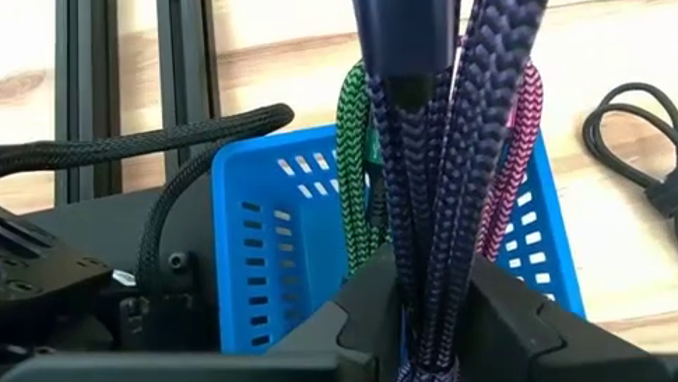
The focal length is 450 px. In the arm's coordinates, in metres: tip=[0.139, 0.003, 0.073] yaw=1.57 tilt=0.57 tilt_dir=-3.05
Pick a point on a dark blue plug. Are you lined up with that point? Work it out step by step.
Dark blue plug: pixel (396, 16)
Where the gripper would land: (427, 266)
Error right in the picture ≈ -0.004 m
Error up in the picture ≈ 0.028 m
Picture right, in the arm's axes = (cos(yaw), sin(yaw)) = (cos(1.57), sin(1.57)) = (0.001, 1.000)
Picture up, in the arm's axes = (-sin(yaw), cos(yaw)) = (-1.000, 0.001)
Move = error right × picture right + error up × picture up = -0.004 × (0.001, 1.000) + 0.028 × (-1.000, 0.001) = (-0.028, -0.004) m
Target = tip + move = (0.139, 0.003) + (-0.028, -0.004) = (0.111, -0.001) m
Length of the move = √((-0.028)² + (-0.004)²) = 0.028 m
Lined up (within 0.02 m)? 0.028 ≥ 0.02, so no
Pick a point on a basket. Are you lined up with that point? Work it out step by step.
Basket: pixel (271, 239)
Where the gripper would land: (427, 266)
Error right in the picture ≈ -0.064 m
Error up in the picture ≈ 0.015 m
Picture right, in the arm's axes = (cos(yaw), sin(yaw)) = (cos(1.57), sin(1.57)) = (0.001, 1.000)
Picture up, in the arm's axes = (-sin(yaw), cos(yaw)) = (-1.000, 0.001)
Move = error right × picture right + error up × picture up = -0.064 × (0.001, 1.000) + 0.015 × (-1.000, 0.001) = (-0.015, -0.064) m
Target = tip + move = (0.139, 0.003) + (-0.015, -0.064) = (0.124, -0.061) m
Length of the move = √((-0.015)² + (-0.064)²) = 0.066 m
Lined up (within 0.02 m)? 0.066 ≥ 0.02, so no
